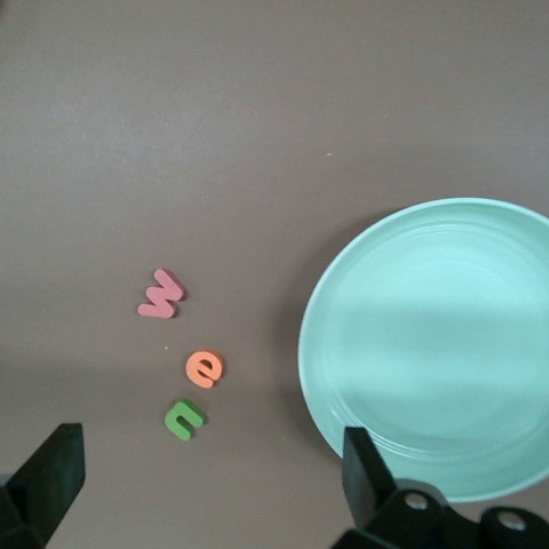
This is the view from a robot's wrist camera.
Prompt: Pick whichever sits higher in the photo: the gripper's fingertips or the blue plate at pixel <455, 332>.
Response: the blue plate at pixel <455, 332>

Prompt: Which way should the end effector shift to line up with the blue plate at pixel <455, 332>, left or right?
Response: right

